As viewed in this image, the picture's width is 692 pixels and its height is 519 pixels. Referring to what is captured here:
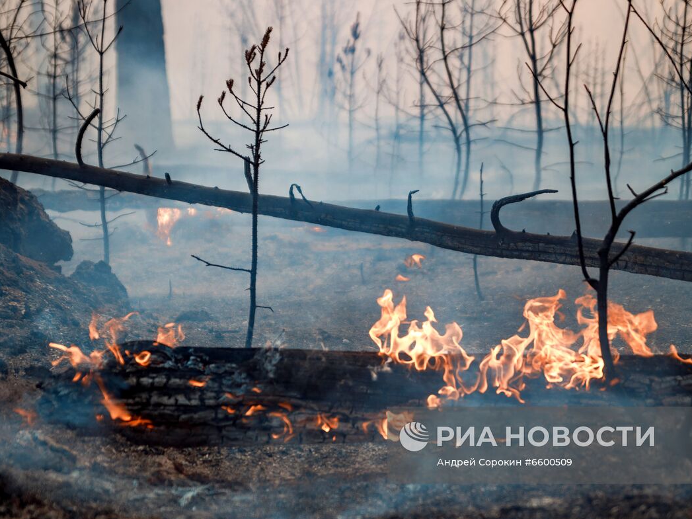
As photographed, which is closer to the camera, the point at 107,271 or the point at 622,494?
the point at 622,494

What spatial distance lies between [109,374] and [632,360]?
427 cm

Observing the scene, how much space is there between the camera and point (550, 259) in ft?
22.1

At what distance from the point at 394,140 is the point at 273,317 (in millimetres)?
8788

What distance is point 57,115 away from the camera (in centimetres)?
1805

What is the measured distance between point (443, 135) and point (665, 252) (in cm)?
1113

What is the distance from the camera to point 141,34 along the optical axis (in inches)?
689

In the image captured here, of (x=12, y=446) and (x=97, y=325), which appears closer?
(x=12, y=446)

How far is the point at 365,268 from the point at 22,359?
8976 mm

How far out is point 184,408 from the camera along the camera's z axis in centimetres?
461

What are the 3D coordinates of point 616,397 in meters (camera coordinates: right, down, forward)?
(2.10, 1.07, 4.25)

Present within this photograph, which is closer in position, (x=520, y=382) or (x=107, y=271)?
(x=520, y=382)

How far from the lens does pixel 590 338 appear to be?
17.4 ft

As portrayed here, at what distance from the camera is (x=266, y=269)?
561 inches

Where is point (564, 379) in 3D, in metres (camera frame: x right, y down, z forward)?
(1.77, 0.97, 4.47)

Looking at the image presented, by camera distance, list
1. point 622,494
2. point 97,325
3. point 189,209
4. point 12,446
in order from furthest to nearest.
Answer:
1. point 189,209
2. point 97,325
3. point 12,446
4. point 622,494

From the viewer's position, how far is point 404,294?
39.2 feet

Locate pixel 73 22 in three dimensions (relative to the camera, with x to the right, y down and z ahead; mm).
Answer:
(-6896, -6040, 14983)

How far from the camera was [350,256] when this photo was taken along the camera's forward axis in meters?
14.9

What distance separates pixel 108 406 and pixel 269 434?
4.24 feet

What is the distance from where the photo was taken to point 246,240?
623 inches

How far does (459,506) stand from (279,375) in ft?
6.17

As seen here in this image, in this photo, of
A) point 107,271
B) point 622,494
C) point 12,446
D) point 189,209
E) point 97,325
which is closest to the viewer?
point 622,494
